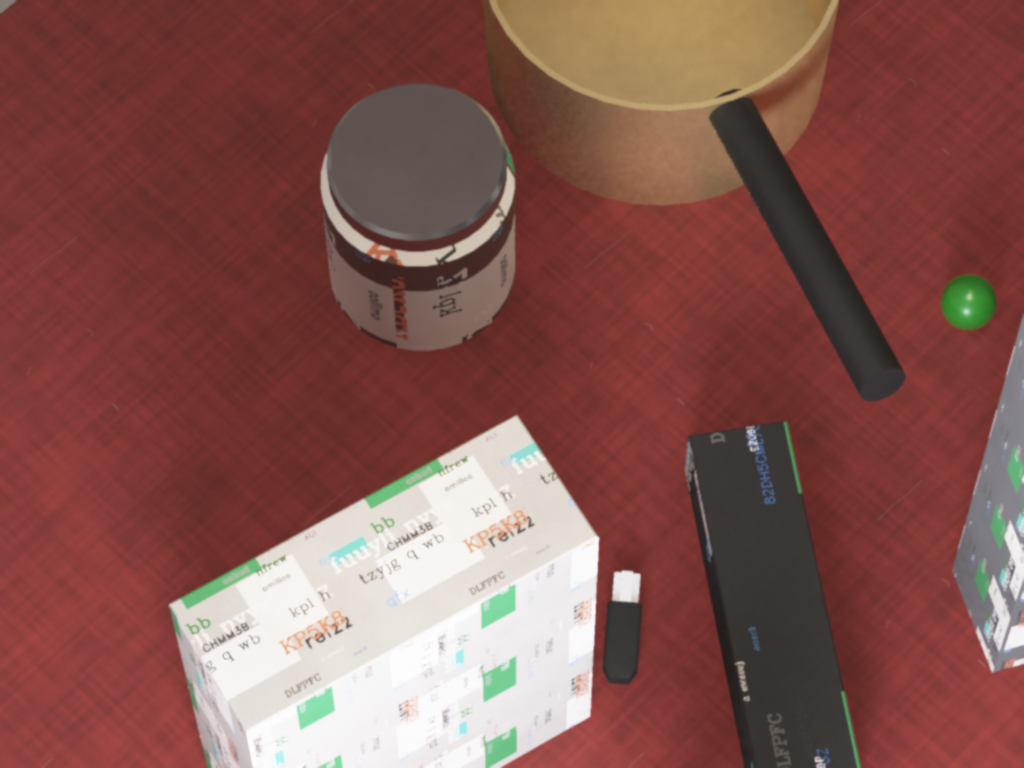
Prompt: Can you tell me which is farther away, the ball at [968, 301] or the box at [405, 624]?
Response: ball

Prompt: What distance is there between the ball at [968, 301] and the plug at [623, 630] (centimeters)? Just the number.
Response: 23

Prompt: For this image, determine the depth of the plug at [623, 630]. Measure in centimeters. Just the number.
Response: 162

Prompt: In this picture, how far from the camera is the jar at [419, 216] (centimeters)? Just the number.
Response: 160

